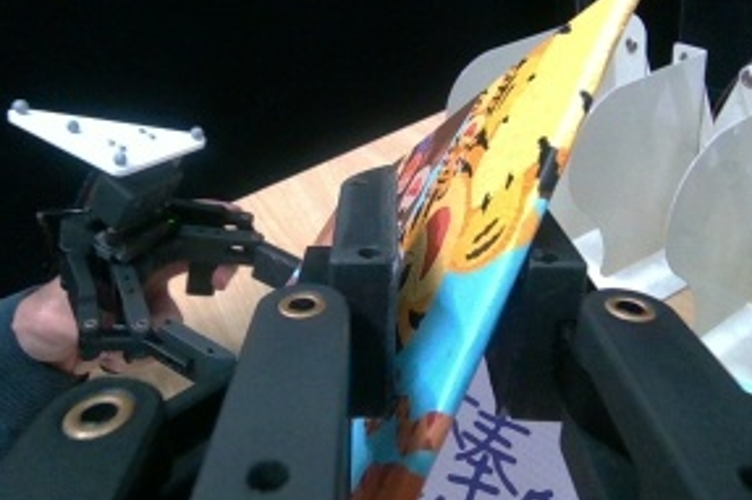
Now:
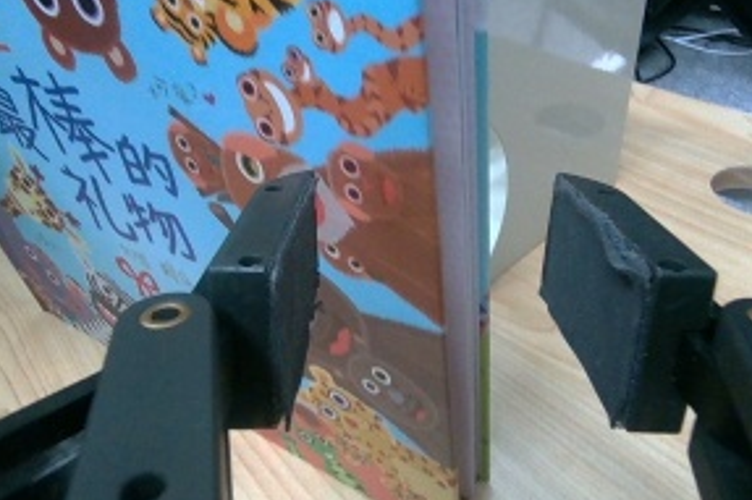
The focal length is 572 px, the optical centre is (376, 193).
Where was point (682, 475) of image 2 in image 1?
out of view
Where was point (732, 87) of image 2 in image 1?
out of view
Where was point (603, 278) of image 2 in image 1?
on the gripper
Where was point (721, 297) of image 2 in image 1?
out of view
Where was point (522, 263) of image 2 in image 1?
out of view
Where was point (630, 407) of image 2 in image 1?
on the gripper
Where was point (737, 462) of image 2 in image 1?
on the gripper
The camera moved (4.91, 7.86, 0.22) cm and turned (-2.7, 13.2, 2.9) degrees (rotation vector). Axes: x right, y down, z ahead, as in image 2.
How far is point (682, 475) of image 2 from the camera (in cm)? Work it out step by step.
Same point in image 1: out of view, so can't triangulate
Estimated depth ≈ 21.3 cm
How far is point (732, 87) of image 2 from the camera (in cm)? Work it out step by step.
Same point in image 1: out of view, so can't triangulate
Estimated depth ≈ 151.4 cm
